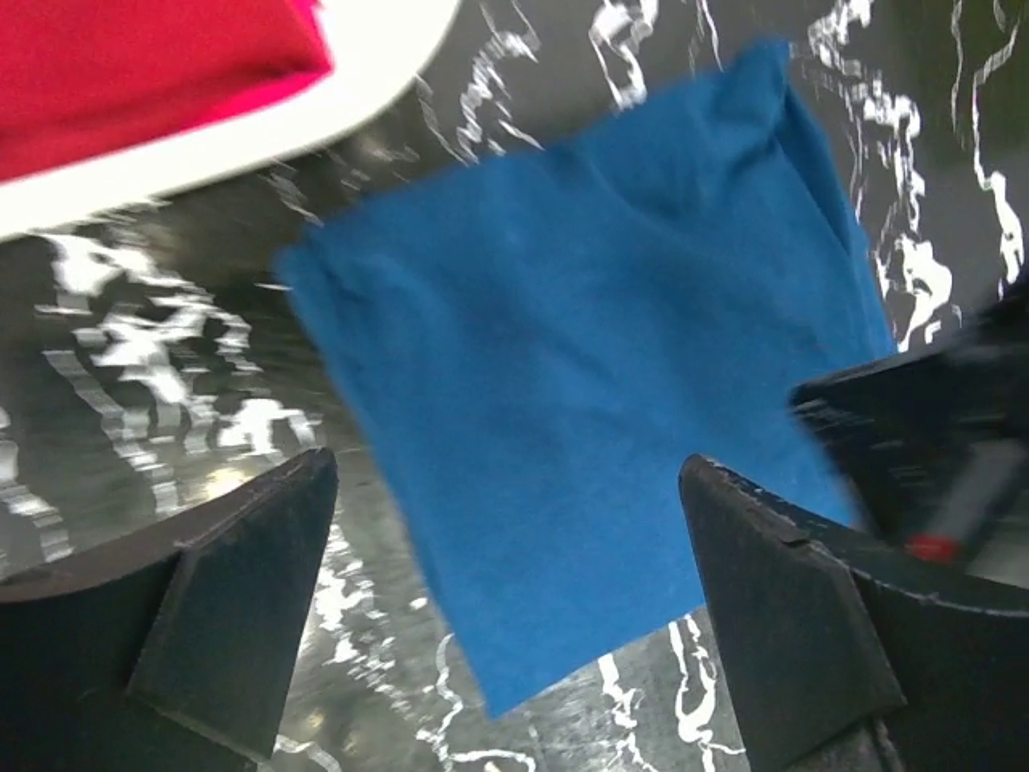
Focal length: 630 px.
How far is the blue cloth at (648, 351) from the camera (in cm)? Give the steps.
Physical size: about 23.5 cm
Endpoints: (386, 479), (865, 247)
Apparent size = sqrt((865 - 386)^2 + (479 - 247)^2) = 532 px
Distance from the camera = focal length * physical size / apparent size = 630 * 23.5 / 532 = 27.8 cm
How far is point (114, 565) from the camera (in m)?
0.079
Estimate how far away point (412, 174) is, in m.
0.253
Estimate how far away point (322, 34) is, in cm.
20.4
